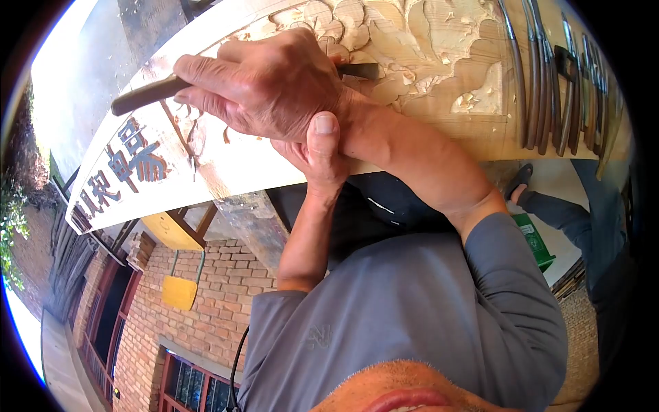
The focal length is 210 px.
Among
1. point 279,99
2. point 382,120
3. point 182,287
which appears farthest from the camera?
point 182,287

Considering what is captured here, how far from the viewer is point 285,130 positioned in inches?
5.66

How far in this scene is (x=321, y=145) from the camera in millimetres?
154

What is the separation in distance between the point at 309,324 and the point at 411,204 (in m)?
0.250

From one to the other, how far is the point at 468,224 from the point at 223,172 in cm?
38.1

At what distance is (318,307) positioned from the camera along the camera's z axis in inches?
10.68

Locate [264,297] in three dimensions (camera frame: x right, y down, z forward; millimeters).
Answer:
(-99, 145, 333)

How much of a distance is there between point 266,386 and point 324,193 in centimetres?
25.5

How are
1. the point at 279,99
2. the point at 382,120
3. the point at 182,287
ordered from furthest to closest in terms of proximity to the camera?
the point at 182,287
the point at 382,120
the point at 279,99

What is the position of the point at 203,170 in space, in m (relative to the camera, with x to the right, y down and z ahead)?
(-0.209, -0.074, 0.326)

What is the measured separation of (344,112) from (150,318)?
2236mm

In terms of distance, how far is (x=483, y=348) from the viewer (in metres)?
0.113

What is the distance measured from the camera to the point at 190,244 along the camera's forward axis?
38.56 inches

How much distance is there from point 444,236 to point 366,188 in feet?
0.552

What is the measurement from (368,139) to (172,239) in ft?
4.088

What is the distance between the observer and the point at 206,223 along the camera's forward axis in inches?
39.51

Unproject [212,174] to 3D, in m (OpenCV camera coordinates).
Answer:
(-0.191, -0.067, 0.330)

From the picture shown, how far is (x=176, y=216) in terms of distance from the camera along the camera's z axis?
86.1 centimetres

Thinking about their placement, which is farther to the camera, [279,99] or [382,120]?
[382,120]

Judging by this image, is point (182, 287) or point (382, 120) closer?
point (382, 120)

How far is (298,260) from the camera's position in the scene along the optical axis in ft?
1.131

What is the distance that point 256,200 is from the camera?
1.403ft
